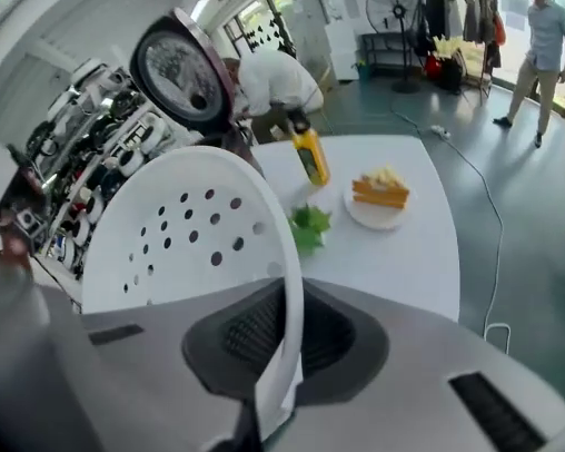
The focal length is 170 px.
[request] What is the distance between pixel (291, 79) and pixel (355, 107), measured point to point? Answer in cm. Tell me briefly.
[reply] The actual distance between pixel (291, 79) and pixel (355, 107) is close to 122.7 cm.
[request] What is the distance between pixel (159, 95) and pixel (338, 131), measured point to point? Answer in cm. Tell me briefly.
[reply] The actual distance between pixel (159, 95) and pixel (338, 131) is close to 173.0 cm.
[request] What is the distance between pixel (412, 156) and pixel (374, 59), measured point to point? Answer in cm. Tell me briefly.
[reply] The actual distance between pixel (412, 156) and pixel (374, 59) is close to 327.4 cm.
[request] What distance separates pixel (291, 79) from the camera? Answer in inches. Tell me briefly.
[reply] Seen from the camera, pixel (291, 79) lies at a depth of 36.2 in.
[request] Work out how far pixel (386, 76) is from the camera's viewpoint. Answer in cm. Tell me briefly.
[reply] The distance from the camera to pixel (386, 76) is 178.3 cm.
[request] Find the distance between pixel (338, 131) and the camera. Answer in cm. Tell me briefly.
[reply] Measured from the camera, pixel (338, 131) is 158.1 cm away.
